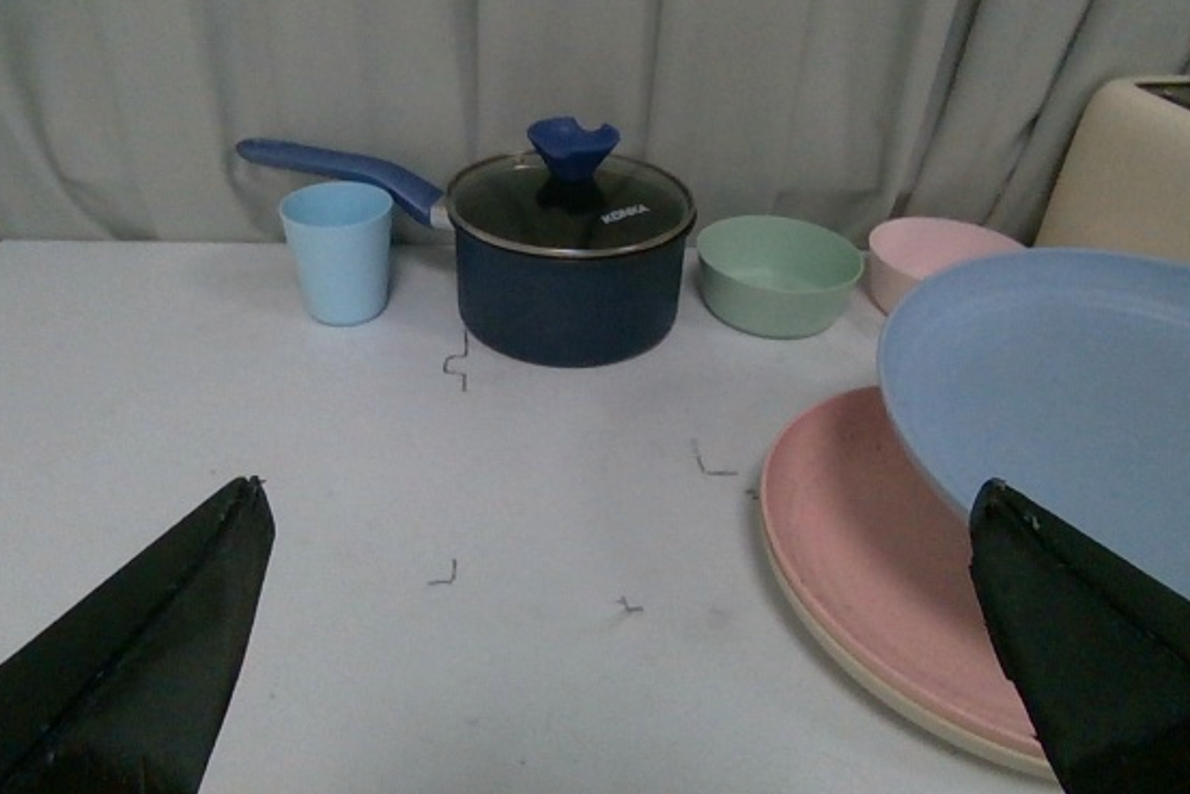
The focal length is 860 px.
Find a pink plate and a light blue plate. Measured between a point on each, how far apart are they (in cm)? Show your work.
Pink plate: pixel (870, 562), depth ≈ 41.6 cm
Light blue plate: pixel (1074, 390), depth ≈ 39.6 cm
Gap in the image plane ≈ 12.3 cm
Depth gap = 41.6 - 39.6 = 2.0 cm
Total distance = √(gap in the image plane² + depth gap²) = √(12.3² + 2.0²) = 12.5 cm
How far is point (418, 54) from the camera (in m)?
0.61
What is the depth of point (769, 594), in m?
0.41
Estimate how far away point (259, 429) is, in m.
0.51
